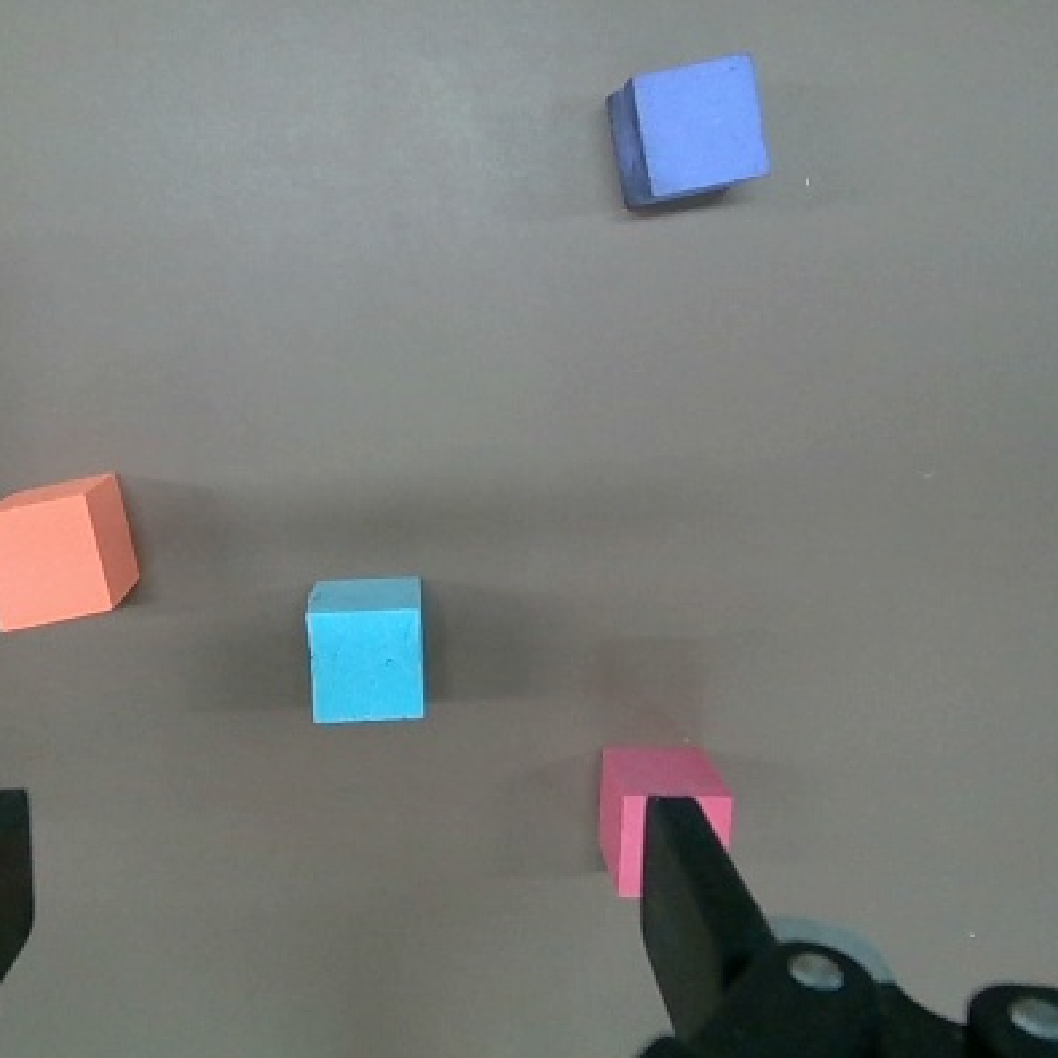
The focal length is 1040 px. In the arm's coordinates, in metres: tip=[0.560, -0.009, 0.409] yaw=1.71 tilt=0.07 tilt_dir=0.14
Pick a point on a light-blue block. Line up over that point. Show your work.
Light-blue block: at (365, 622)
Where the gripper would land: (388, 421)
Offset right in the image ~ -0.013 m
Offset up in the image ~ -0.092 m
Image right, in the arm's axes = (cos(yaw), sin(yaw)) = (cos(1.71), sin(1.71)) = (-0.139, 0.990)
Image up, in the arm's axes = (-sin(yaw), cos(yaw)) = (-0.990, -0.139)
Move = offset right * image right + offset up * image up = -0.013 * (-0.139, 0.990) + (-0.092) * (-0.990, -0.139) = (0.093, 0.000) m
Target = tip + move = (0.560, -0.009) + (0.093, 0.000) = (0.653, -0.009) m
Length of the move = sqrt(0.093**2 + 0.000**2) = 0.093 m
Lined up already (within 0.02 m)? 0.093 >= 0.02, so no
